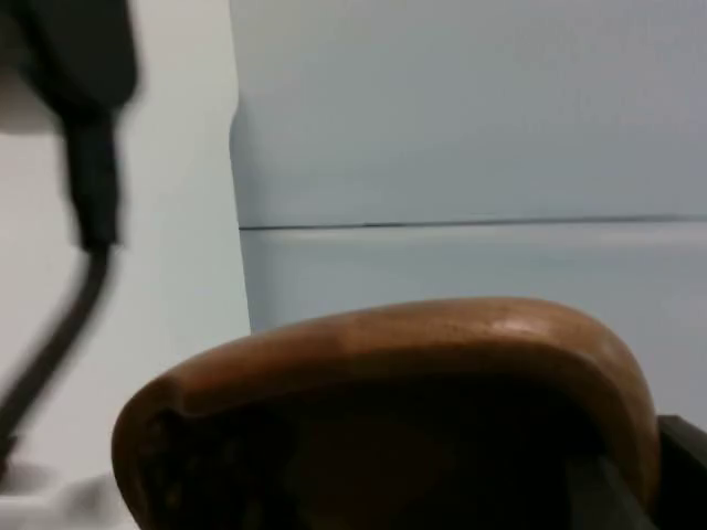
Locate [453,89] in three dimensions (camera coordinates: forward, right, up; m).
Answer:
(0.563, 0.084, 0.162)

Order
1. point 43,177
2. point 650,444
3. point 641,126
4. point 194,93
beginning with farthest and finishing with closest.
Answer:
point 194,93 > point 641,126 > point 43,177 > point 650,444

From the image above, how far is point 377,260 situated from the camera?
0.629 metres

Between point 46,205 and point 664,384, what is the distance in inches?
19.13

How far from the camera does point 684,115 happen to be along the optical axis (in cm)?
50.3

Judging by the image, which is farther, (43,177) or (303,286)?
(303,286)

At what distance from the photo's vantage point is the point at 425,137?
582 millimetres

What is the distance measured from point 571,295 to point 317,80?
0.296 m

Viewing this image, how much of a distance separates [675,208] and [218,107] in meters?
0.404

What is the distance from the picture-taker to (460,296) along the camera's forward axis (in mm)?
600

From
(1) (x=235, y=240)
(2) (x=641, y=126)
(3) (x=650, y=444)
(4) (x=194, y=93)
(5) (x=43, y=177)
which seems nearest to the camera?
(3) (x=650, y=444)

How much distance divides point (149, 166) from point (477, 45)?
11.12 inches

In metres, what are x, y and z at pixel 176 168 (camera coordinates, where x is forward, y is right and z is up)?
(0.579, -0.151, 0.099)

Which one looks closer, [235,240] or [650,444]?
[650,444]

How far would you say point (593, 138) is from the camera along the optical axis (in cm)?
53.0

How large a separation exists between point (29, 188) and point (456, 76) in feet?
1.105

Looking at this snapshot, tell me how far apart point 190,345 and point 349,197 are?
0.198 meters

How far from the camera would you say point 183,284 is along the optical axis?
58.7 cm

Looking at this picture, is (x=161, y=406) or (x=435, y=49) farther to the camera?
(x=435, y=49)

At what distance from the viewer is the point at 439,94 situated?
56.9 cm

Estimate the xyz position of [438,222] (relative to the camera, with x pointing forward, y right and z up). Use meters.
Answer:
(0.595, 0.076, 0.055)

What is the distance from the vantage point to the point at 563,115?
53.4 centimetres

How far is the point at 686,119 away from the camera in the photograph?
50.3 cm
